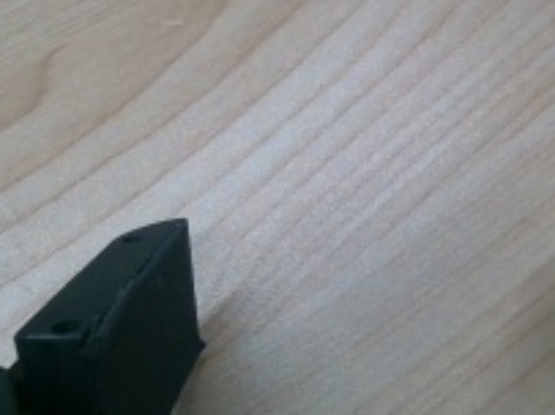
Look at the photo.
Measured in 3D, the distance from the surface at (47, 375) to the surface at (97, 203) is 6 centimetres.
From where the picture was taken, the surface at (97, 203) is about 12 centimetres away.
The surface at (47, 375) has a depth from the camera of 7 centimetres.
